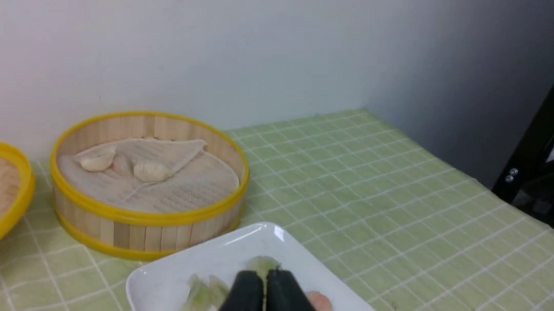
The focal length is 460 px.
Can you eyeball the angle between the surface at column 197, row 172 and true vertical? 87°
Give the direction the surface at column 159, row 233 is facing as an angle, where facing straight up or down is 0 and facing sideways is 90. 87°
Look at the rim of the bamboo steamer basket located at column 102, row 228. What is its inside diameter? 247 mm
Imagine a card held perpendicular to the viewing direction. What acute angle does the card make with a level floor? 60°
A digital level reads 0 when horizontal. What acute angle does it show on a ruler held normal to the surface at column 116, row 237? 1°
